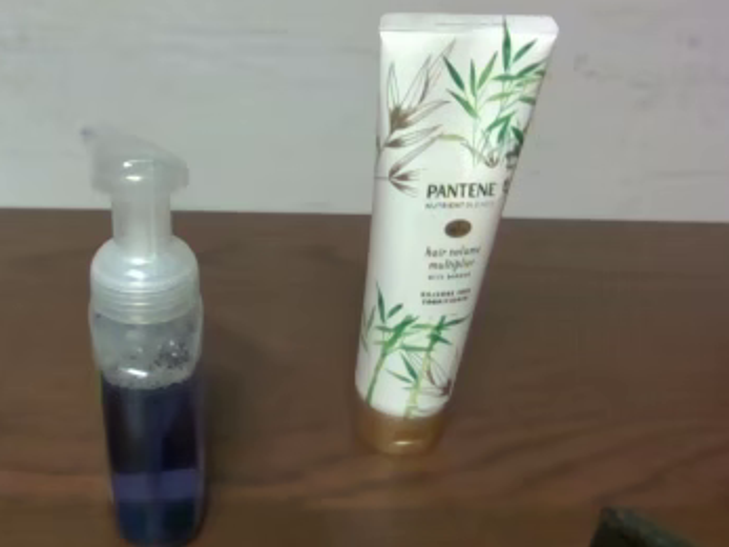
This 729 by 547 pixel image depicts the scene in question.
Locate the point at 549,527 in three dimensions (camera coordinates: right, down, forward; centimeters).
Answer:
(8.5, 11.9, 33.1)

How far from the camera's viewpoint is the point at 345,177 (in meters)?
0.61

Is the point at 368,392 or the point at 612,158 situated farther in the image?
the point at 612,158

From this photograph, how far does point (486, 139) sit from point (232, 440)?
0.19 m

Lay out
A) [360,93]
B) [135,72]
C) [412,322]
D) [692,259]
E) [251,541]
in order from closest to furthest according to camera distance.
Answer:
[251,541] < [412,322] < [135,72] < [360,93] < [692,259]

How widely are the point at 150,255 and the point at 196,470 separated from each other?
100 mm

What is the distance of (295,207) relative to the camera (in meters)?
0.62

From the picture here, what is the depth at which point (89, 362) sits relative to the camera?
0.39m

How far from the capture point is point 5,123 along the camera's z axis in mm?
534

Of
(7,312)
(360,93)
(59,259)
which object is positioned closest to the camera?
(7,312)

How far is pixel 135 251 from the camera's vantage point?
236 millimetres

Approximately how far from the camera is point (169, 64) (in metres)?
0.54

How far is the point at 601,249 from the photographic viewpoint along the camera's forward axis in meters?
0.63

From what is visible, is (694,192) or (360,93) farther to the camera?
(694,192)

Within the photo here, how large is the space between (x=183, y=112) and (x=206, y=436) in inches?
12.28

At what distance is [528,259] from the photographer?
0.59m

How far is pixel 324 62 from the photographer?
0.56m

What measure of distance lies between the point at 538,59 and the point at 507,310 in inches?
9.76

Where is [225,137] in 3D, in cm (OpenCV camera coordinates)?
(-11.9, -11.6, 57.7)

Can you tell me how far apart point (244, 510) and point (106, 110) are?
14.83 inches

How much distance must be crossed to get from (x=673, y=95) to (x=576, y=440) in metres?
0.36

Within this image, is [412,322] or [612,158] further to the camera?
[612,158]

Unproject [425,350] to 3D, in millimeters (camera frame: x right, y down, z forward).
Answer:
(27, 37, 331)
